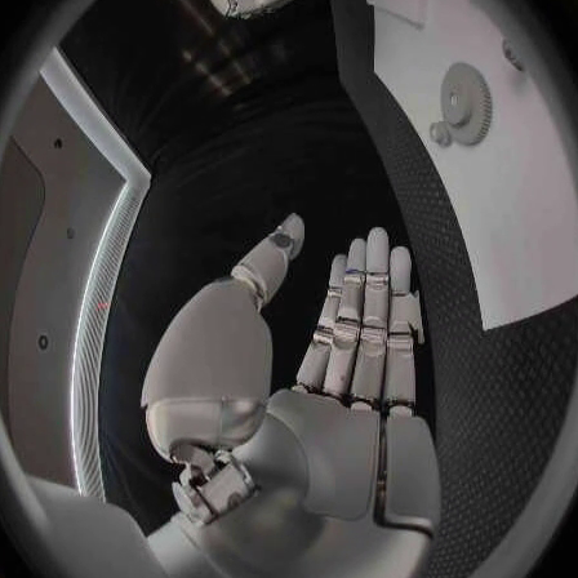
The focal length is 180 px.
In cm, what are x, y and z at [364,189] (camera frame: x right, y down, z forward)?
(30.3, -32.1, 62.4)

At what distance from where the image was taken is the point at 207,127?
984 millimetres

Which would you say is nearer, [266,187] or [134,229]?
[266,187]

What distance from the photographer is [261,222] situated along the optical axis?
72.3 cm

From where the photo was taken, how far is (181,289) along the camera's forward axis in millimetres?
778

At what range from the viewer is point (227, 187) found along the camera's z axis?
0.827 meters

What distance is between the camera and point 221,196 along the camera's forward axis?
826mm

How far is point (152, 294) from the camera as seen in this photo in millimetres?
839

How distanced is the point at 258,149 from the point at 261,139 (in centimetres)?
6.2

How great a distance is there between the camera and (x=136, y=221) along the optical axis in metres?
1.077

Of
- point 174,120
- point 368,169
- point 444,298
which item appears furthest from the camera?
point 174,120

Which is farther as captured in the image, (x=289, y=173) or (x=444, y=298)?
(x=289, y=173)

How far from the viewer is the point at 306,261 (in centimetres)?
62.6

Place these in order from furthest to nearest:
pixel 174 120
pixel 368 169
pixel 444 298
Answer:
pixel 174 120 → pixel 368 169 → pixel 444 298

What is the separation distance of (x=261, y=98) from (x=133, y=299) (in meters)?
1.371

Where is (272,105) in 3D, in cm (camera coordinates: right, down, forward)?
(-9.8, -92.6, 87.0)

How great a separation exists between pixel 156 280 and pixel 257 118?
1002mm

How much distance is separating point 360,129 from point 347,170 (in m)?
0.251

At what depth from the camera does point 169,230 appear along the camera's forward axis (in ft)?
2.957

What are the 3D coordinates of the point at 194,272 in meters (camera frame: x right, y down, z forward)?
(-0.460, -0.063, 0.776)

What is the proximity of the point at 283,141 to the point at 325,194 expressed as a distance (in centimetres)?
37.8
